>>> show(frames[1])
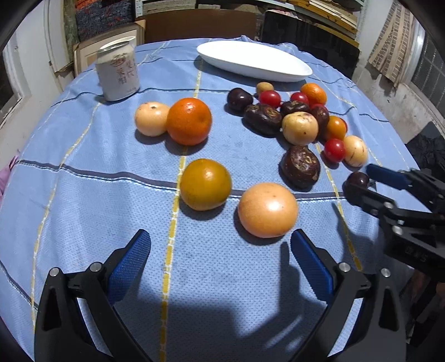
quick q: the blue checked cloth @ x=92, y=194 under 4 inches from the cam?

Nope

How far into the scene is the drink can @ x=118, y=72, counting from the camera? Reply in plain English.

The distance from the camera to the drink can @ x=118, y=72 is 6.8 inches.

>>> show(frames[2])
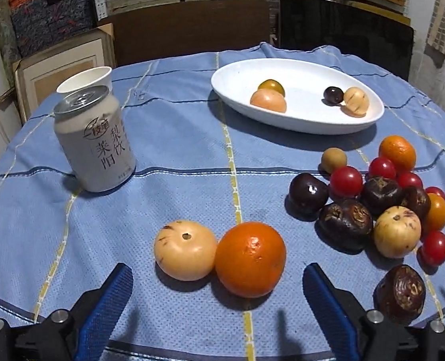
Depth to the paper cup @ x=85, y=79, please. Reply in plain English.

The z-distance from the camera to the paper cup @ x=85, y=79 is 9.9 inches.

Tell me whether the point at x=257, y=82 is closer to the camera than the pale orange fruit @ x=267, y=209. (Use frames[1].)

Nope

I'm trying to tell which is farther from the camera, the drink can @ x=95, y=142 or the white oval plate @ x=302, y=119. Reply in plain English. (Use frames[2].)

Comparing the white oval plate @ x=302, y=119 and the drink can @ x=95, y=142, the more distant object is the white oval plate.

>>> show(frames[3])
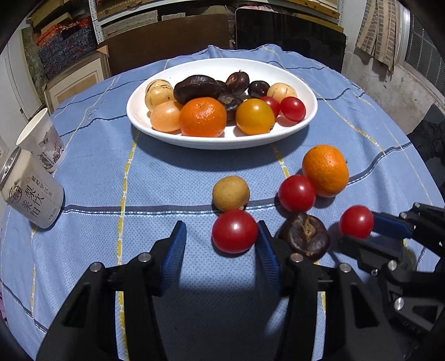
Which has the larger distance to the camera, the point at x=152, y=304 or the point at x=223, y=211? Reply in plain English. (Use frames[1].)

Of the point at x=152, y=304 and the point at x=223, y=211, the one sitting further away is the point at x=223, y=211.

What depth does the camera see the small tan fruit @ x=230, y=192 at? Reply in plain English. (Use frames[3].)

Measured from the camera, the small tan fruit @ x=230, y=192 is 4.7 inches away.

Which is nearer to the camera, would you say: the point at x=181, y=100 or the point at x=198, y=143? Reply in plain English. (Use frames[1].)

Of the two, the point at x=181, y=100 and the point at x=198, y=143, the one nearest the camera is the point at x=181, y=100.

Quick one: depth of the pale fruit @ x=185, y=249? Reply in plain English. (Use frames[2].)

The camera sees the pale fruit @ x=185, y=249 at a depth of 5.5 inches.

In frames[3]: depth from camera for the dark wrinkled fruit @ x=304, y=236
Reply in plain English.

The dark wrinkled fruit @ x=304, y=236 appears at a camera distance of 3.9 inches.

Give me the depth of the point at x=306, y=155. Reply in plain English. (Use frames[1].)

The camera depth at the point at x=306, y=155 is 5.7 inches.

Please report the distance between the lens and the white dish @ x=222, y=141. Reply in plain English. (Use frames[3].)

The z-distance from the camera to the white dish @ x=222, y=141 is 5.1 inches.

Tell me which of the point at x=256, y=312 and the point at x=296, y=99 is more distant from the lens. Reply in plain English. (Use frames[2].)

Comparing the point at x=256, y=312 with the point at x=296, y=99, the object at greater depth is the point at x=296, y=99.

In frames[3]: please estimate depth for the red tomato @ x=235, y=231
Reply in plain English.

Seen from the camera, the red tomato @ x=235, y=231 lies at a depth of 4.0 inches.

